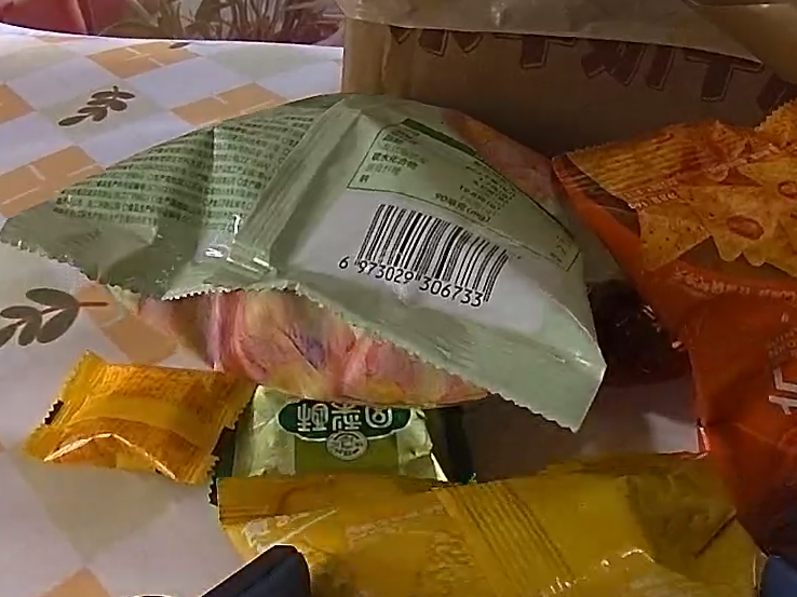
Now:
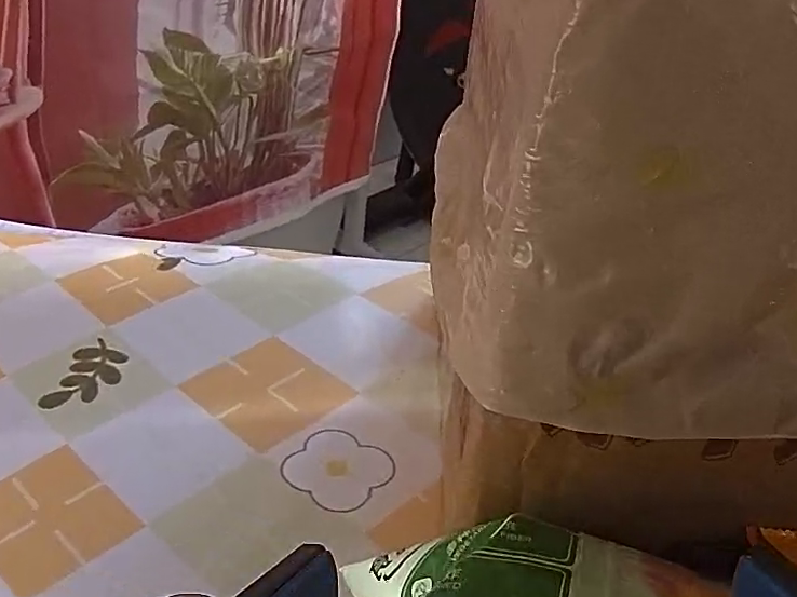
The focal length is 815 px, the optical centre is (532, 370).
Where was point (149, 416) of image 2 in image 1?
[142, 127]
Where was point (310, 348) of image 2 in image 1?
[281, 89]
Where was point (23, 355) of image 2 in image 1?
[50, 99]
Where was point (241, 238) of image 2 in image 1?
hidden
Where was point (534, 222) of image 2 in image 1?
out of view
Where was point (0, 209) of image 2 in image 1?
hidden
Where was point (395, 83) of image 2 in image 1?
out of view
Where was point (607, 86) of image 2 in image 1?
out of view
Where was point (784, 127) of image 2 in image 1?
out of view
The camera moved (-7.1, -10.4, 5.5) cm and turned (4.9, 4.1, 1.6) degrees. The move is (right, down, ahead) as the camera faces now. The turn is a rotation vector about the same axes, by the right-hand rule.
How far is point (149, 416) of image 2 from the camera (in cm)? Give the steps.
Match in image 1: (142, 127)
Lens distortion: too large to triangulate
Depth: about 30.2 cm
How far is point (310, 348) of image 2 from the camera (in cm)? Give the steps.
Match in image 1: (281, 89)
Lens distortion: too large to triangulate
Depth: about 35.6 cm
